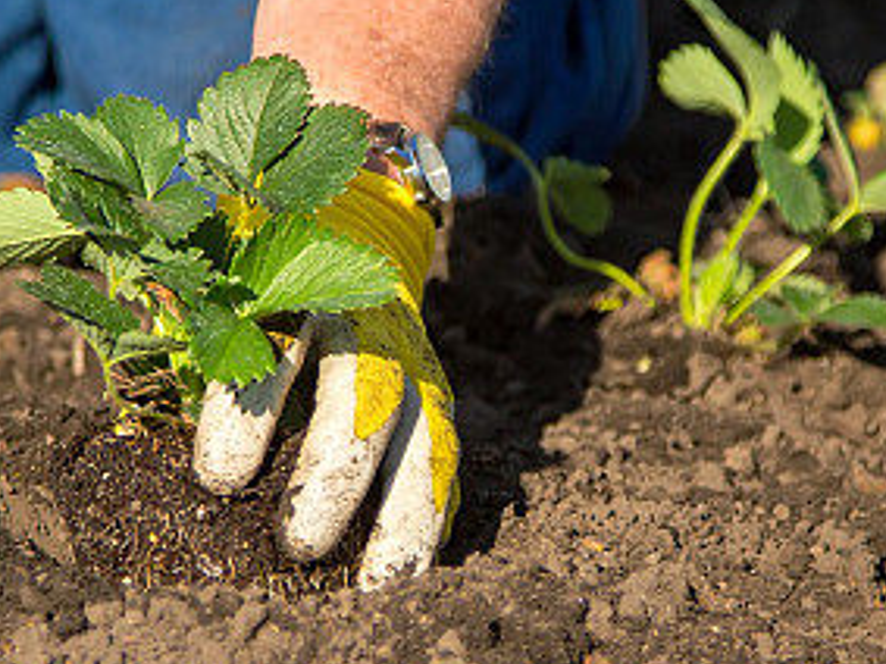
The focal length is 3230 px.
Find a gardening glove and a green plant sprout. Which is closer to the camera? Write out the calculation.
Gardening glove: at (355, 408), depth ~ 99.4 cm
Green plant sprout: at (777, 186), depth ~ 117.8 cm
Compare the depths: 99.4 < 117.8
Answer: gardening glove
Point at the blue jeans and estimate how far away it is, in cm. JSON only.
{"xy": [1, 4], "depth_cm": 145.2}
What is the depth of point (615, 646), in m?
1.027
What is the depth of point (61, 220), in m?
1.014
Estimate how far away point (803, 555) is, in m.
1.088
